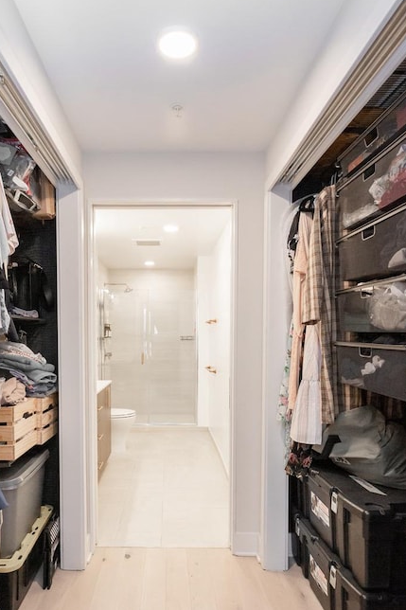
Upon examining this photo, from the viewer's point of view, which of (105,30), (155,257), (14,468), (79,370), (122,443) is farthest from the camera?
(155,257)

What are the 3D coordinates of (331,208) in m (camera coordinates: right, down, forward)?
(0.60, -0.44, 2.03)

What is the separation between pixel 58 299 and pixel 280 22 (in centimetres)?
158

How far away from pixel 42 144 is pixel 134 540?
2.27 metres

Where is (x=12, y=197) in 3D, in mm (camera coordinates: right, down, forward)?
(-829, -458, 1793)

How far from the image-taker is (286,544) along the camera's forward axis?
7.28ft

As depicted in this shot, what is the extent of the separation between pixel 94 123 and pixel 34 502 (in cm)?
195

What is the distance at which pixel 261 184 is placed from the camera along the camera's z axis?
98.7 inches

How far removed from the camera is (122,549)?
231 cm

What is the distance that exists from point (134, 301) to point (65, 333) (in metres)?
3.84

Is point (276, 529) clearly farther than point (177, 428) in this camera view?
No

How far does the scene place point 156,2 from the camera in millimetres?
1413

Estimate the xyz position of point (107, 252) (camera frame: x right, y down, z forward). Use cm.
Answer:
(-119, -62, 510)

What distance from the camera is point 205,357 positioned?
5.52 metres

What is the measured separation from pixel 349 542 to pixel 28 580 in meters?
1.52

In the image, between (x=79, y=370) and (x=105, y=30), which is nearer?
(x=105, y=30)

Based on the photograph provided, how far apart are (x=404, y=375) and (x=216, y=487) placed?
242cm

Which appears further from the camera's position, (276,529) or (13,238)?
(276,529)

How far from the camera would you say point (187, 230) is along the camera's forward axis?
4.25 meters

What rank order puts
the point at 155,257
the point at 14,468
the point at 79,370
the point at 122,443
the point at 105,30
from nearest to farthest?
the point at 105,30 < the point at 14,468 < the point at 79,370 < the point at 122,443 < the point at 155,257

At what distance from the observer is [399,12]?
1.17 metres

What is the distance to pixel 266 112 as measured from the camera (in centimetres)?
208

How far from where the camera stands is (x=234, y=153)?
2.49 m
